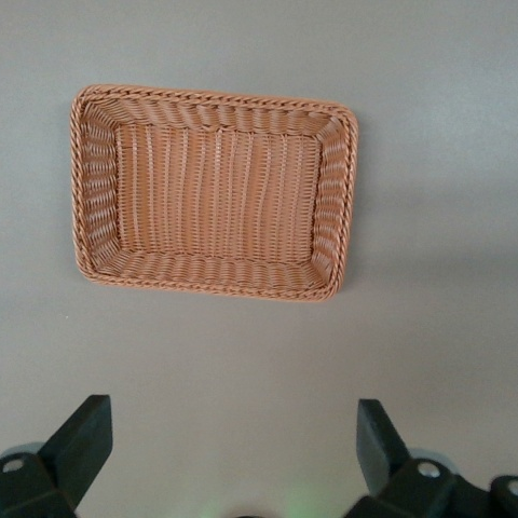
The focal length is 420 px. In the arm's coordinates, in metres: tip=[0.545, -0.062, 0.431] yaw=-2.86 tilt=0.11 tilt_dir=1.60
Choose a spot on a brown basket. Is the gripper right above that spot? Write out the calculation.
Brown basket: at (208, 191)
Where the gripper would land: (262, 249)
Gap right in the image: about -0.070 m
Gap up in the image: about 0.082 m
Image right, in the arm's axes = (cos(yaw), sin(yaw)) = (cos(-2.86), sin(-2.86)) = (-0.961, -0.278)
Image up, in the arm's axes = (-sin(yaw), cos(yaw)) = (0.278, -0.961)
Move = gap right * image right + gap up * image up = -0.070 * (-0.961, -0.278) + 0.082 * (0.278, -0.961) = (0.090, -0.059) m
Goal = tip + move = (0.545, -0.062) + (0.090, -0.059) = (0.635, -0.121) m
Length of the move = sqrt(0.090^2 + (-0.059)^2) = 0.108 m
Lined up (within 0.02 m)? 0.108 >= 0.02, so no
